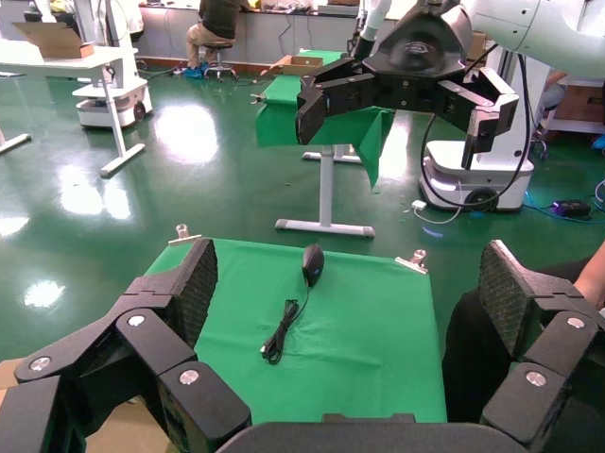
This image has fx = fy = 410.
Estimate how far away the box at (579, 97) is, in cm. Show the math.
Real size: about 24.7 cm
Endpoints: (578, 119), (581, 86)
Size in the image = sqrt((581 - 578)^2 + (119 - 86)^2) = 33 px
Depth = focal length * real size / size in the image = 410 * 24.7 / 33 = 306.9 cm
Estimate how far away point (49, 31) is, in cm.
249.6
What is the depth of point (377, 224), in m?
2.289
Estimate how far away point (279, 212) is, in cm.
249.7
